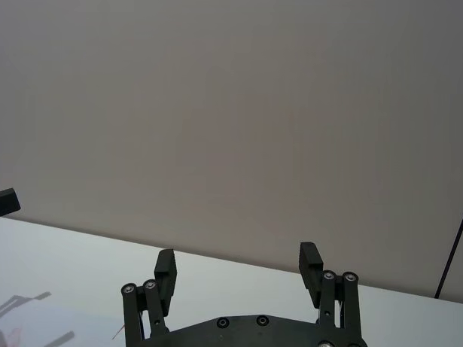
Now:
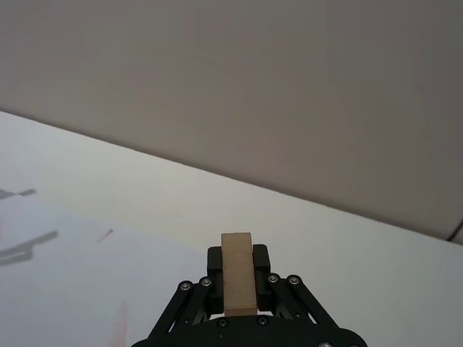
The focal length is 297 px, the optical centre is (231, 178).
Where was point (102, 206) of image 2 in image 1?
[114, 302]
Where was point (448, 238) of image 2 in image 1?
[435, 296]
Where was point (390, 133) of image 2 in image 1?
[361, 207]
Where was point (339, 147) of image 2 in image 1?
[321, 224]
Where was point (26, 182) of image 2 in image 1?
[42, 286]
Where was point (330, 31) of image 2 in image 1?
[297, 134]
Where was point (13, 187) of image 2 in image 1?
[30, 293]
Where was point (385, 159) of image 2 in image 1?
[362, 230]
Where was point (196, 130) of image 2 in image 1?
[194, 221]
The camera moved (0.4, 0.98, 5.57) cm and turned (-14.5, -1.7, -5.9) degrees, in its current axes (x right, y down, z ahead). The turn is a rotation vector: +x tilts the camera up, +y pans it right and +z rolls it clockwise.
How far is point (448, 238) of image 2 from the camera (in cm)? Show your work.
Same point in image 1: (435, 296)
Lens distortion: small
With the camera's turn undone = (435, 296) rotated by (14.5, 1.7, 5.9) degrees = (424, 236)
Shift in x = 424 - 448 = -24 px
Pixels from centre = 424 - 231 = 193 px
Depth = (focal length · move right - pixels from centre · move ahead) / shift = (297 · 0.4 - 193 · 5.57) / (-24) = (118.8 - 1075.01) / (-24) = -956.21 / (-24) = 39.8 cm
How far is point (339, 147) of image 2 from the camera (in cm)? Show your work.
Same point in image 1: (321, 224)
Lens distortion: small
With the camera's turn undone = (321, 224) rotated by (14.5, 1.7, 5.9) degrees = (328, 158)
Shift in x = 328 - 339 = -11 px
Pixels from centre = 328 - 231 = 97 px
Depth = (focal length · move right - pixels from centre · move ahead) / shift = (297 · 0.4 - 97 · 5.57) / (-11) = (118.8 - 540.29) / (-11) = -421.49 / (-11) = 38.3 cm
